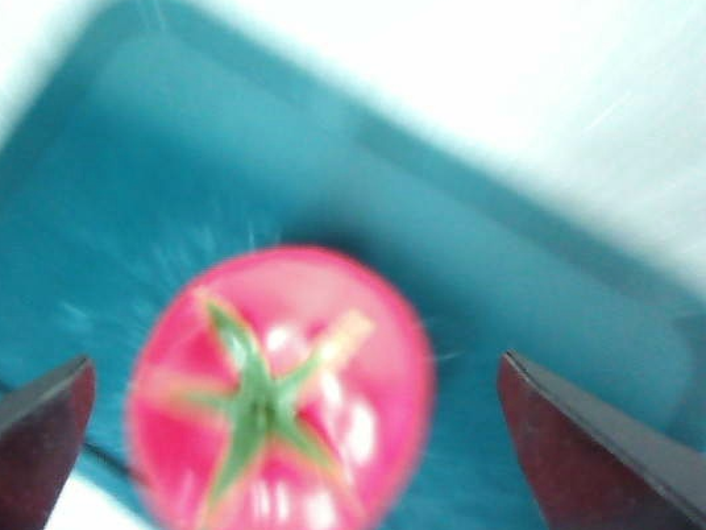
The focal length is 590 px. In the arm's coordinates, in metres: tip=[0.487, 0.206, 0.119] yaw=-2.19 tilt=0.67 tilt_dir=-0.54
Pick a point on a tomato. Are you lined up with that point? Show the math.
Tomato: at (278, 396)
Going straight down, the gripper lands at: (304, 377)
Error right in the image: about -0.007 m
Error up in the image: about -0.005 m
Image right, in the arm's axes = (cos(yaw), sin(yaw)) = (cos(-2.19), sin(-2.19)) = (-0.580, -0.814)
Image up, in the arm's axes = (-sin(yaw), cos(yaw)) = (0.814, -0.580)
Move = error right * image right + error up * image up = -0.007 * (-0.580, -0.814) + (-0.005) * (0.814, -0.580) = (0.000, 0.009) m
New position = tip + move = (0.487, 0.206) + (0.000, 0.009) = (0.487, 0.215) m
Length of the move = sqrt(0.000^2 + 0.009^2) = 0.009 m
Lined up (within 0.02 m)? 0.009 < 0.02, so yes
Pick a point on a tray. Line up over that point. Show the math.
Tray: at (62, 245)
Going straight down, the gripper lands at: (304, 377)
Error right in the image: about -0.087 m
Error up in the image: about 0.046 m
Image right, in the arm's axes = (cos(yaw), sin(yaw)) = (cos(-2.19), sin(-2.19)) = (-0.580, -0.814)
Image up, in the arm's axes = (-sin(yaw), cos(yaw)) = (0.814, -0.580)
Move = error right * image right + error up * image up = -0.087 * (-0.580, -0.814) + 0.046 * (0.814, -0.580) = (0.088, 0.044) m
New position = tip + move = (0.487, 0.206) + (0.088, 0.044) = (0.575, 0.250) m
Length of the move = sqrt(0.088^2 + 0.044^2) = 0.098 m
Already lined up (within 0.02 m)? 0.098 >= 0.02, so no
